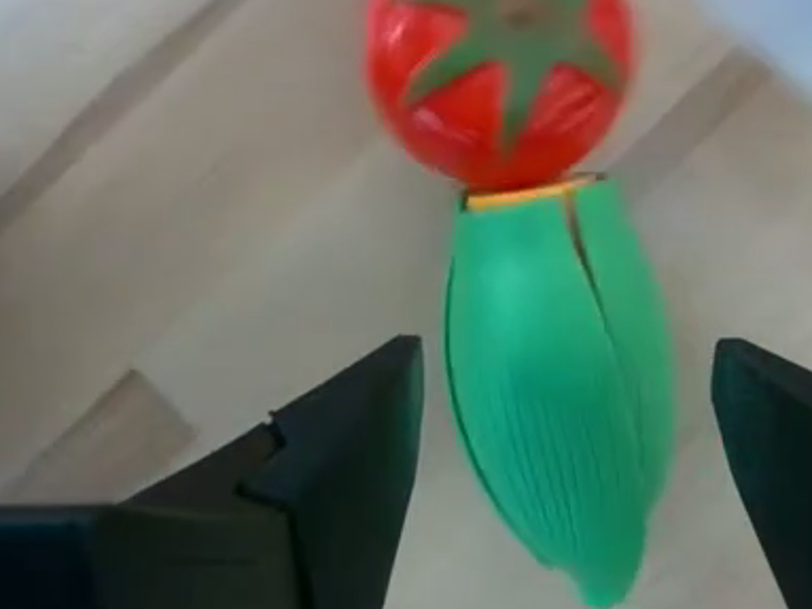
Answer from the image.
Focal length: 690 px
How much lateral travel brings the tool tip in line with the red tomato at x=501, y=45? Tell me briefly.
1.1 cm to the left, roughly.

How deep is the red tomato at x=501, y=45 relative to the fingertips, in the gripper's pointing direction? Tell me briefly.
2.7 cm ahead.

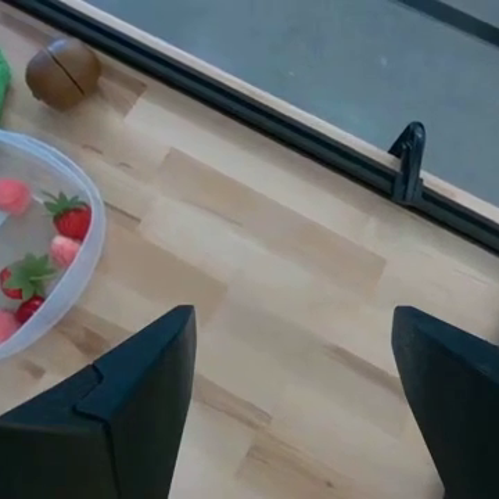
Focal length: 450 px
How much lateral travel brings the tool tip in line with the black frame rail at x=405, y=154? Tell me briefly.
11.3 cm to the right, roughly.

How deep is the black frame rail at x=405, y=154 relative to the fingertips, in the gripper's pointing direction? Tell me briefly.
30.6 cm ahead.

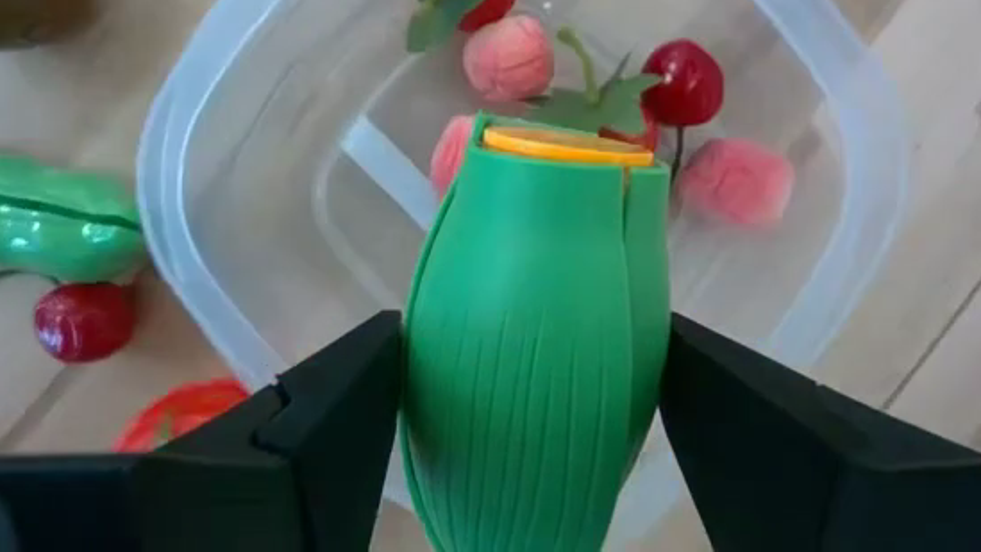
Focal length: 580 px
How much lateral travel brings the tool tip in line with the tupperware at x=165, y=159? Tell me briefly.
8.3 cm to the left, roughly.

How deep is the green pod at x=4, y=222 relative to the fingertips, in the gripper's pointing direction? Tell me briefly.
4.6 cm ahead.

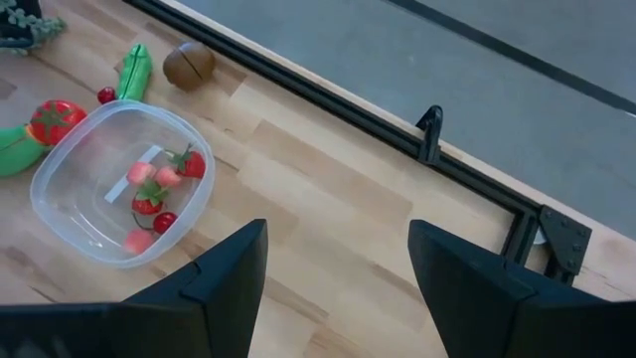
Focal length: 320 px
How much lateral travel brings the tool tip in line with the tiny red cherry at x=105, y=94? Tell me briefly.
27.8 cm to the left, roughly.

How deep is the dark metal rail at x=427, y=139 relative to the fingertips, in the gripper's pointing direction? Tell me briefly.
29.0 cm ahead.

